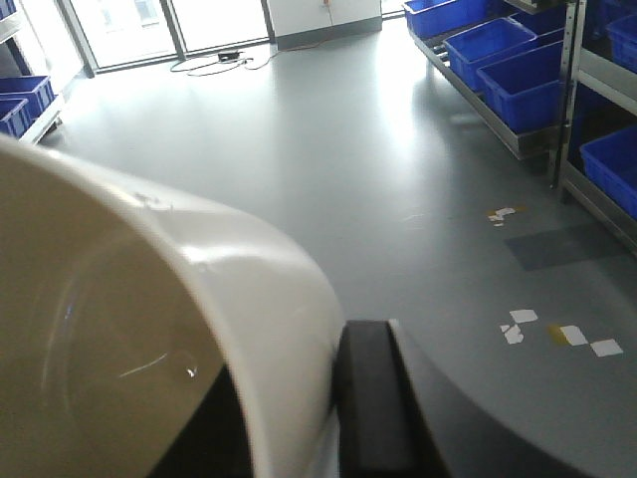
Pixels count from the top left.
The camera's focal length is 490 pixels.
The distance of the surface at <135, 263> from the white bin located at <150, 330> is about 32 mm.
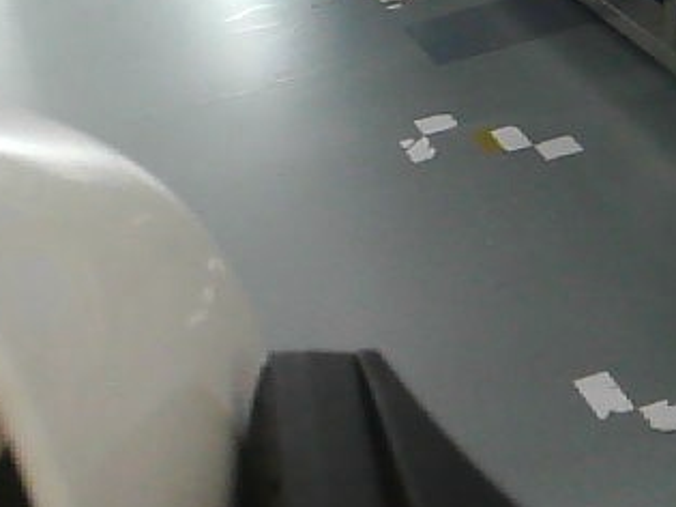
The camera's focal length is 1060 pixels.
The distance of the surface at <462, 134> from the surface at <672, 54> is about 360 mm.
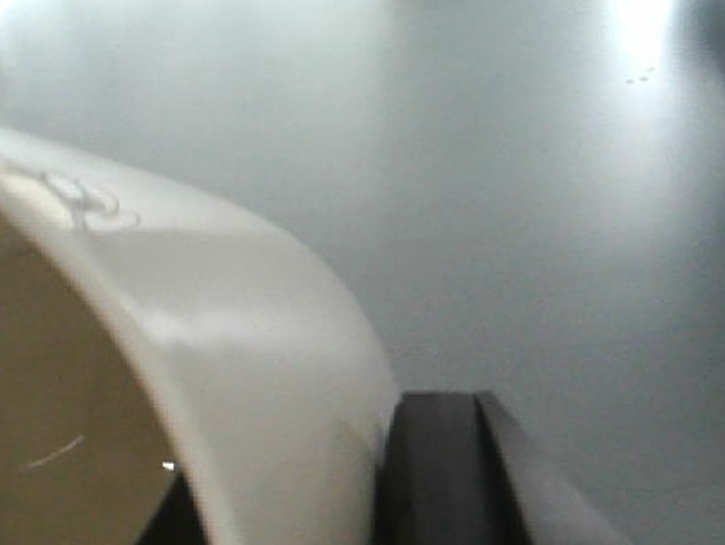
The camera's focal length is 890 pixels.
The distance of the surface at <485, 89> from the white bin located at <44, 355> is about 2214 mm.
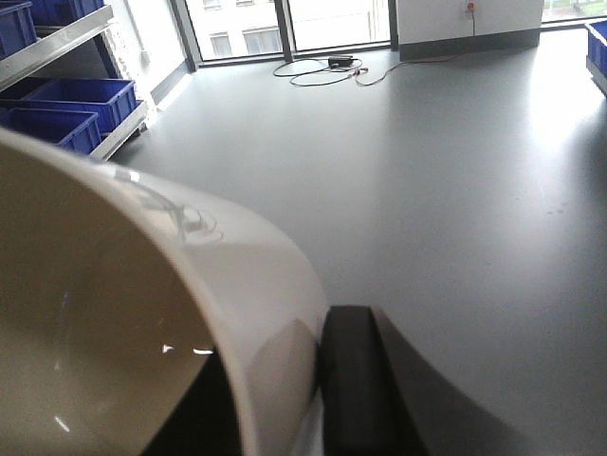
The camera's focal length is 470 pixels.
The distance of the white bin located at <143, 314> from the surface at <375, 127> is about 2431 mm.
